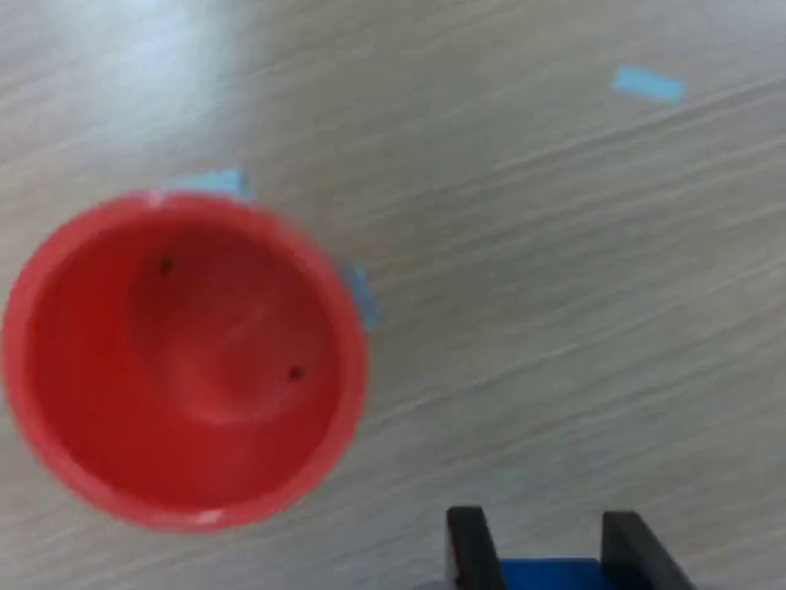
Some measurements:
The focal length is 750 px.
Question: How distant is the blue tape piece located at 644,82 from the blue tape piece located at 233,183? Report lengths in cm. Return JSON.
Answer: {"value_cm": 14.6}

